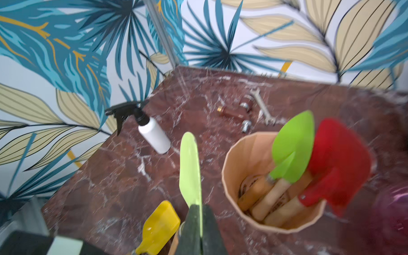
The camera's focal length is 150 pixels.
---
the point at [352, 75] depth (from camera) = 0.434 m
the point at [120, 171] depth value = 0.450 m
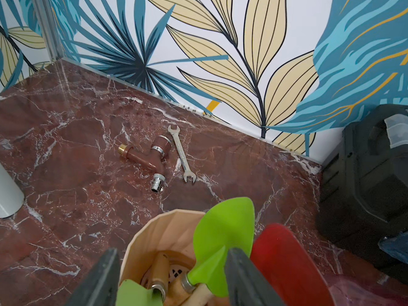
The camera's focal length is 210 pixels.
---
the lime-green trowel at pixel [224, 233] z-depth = 0.234 m
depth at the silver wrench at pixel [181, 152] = 0.448 m
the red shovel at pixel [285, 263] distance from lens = 0.171 m
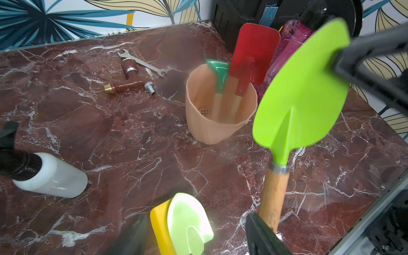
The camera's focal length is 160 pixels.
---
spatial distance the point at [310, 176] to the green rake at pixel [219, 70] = 0.330 m
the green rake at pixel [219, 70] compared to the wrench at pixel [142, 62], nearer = the green rake
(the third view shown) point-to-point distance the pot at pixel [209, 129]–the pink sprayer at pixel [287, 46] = 0.261 m
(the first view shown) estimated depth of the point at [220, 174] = 0.370 m
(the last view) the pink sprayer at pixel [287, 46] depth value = 0.368 m
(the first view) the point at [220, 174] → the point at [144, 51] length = 0.588 m
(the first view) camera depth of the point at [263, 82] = 0.520 m
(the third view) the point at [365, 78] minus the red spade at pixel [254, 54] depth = -0.168 m
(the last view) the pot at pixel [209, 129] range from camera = 0.288 m
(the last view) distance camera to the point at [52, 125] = 0.321 m
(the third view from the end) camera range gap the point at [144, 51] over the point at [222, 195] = 0.313 m
